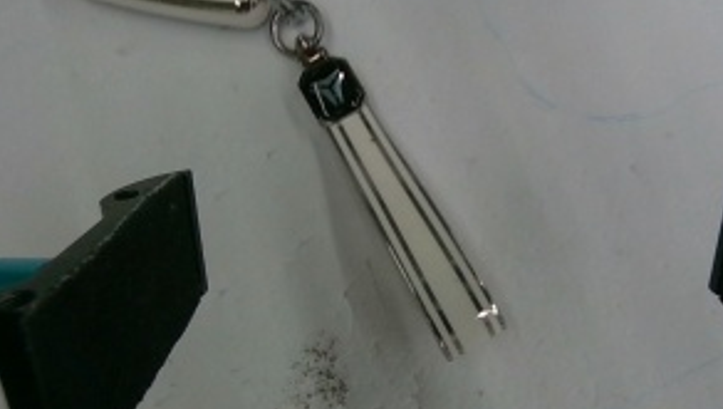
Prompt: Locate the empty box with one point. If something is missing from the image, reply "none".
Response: none

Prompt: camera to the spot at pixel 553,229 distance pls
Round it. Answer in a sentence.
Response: From where the picture was taken, the spot at pixel 553,229 is about 6 inches away.

